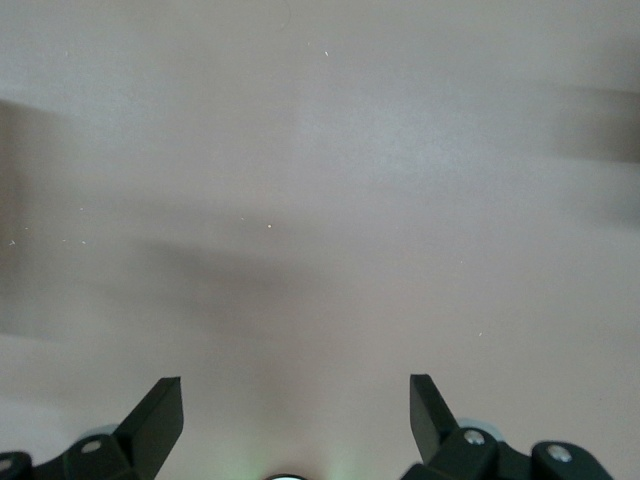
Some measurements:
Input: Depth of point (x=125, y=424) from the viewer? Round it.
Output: 12 cm.
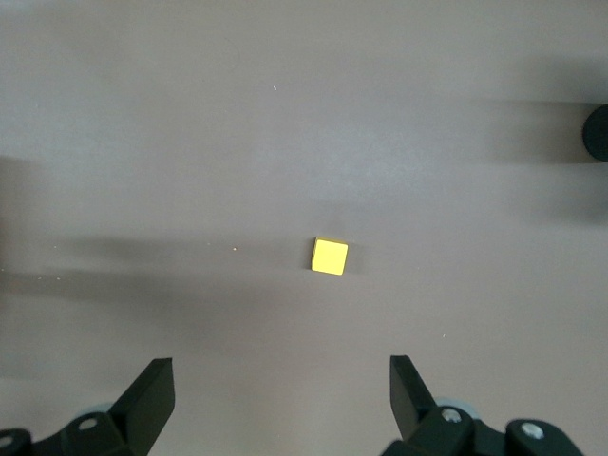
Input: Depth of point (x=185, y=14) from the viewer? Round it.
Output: 59 cm.
